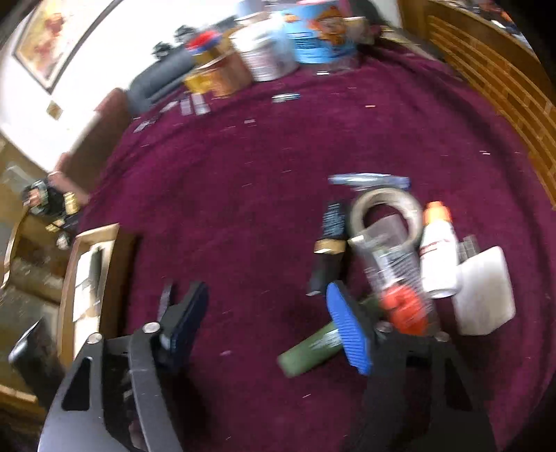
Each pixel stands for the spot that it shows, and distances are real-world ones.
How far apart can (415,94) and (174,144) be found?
15.18 inches

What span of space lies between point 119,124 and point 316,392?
6.013 ft

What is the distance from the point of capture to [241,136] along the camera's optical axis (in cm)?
26.5

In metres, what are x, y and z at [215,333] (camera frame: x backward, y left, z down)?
(-0.166, 0.044, 0.091)

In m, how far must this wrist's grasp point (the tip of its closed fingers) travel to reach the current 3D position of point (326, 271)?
0.040

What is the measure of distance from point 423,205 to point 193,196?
0.245m

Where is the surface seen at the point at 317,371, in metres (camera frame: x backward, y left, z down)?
(-0.123, -0.035, 0.101)

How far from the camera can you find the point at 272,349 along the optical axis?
14.2 cm

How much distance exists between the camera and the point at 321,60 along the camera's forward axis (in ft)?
0.773

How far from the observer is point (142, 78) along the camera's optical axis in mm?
1061

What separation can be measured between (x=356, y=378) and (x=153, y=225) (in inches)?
11.25

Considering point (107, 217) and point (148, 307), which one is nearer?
point (148, 307)

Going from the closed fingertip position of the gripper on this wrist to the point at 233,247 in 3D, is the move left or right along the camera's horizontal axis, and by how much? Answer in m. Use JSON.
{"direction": "left", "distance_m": 0.032}

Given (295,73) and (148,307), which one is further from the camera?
(295,73)

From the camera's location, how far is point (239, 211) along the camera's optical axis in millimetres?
210

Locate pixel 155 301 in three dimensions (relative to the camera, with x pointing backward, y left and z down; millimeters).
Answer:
(-207, 125, 82)

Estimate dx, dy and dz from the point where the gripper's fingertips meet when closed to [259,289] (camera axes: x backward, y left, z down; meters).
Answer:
(-0.039, 0.007, 0.013)

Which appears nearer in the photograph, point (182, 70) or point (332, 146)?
point (332, 146)

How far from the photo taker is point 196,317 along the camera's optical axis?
3.52 inches

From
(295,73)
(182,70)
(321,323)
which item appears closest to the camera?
(321,323)

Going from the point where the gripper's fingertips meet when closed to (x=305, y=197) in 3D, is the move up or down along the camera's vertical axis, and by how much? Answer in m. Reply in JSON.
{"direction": "up", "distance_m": 0.064}

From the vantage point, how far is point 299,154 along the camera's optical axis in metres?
0.211

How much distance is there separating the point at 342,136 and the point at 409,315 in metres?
0.178

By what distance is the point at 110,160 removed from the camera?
505mm

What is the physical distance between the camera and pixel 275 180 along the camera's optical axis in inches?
8.24

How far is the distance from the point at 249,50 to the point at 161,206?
28.4cm

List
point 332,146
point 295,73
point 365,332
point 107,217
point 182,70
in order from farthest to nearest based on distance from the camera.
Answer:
point 182,70 → point 107,217 → point 295,73 → point 332,146 → point 365,332
